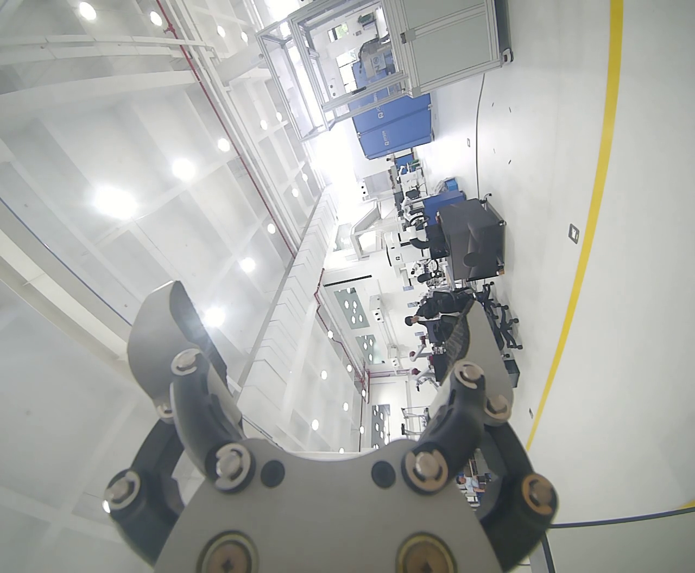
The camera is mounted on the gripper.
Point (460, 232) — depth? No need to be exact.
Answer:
Around 288 centimeters
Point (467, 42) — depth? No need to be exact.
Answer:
Around 164 centimeters
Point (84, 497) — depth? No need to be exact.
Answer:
Around 215 centimeters
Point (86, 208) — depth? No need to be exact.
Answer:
Around 285 centimeters
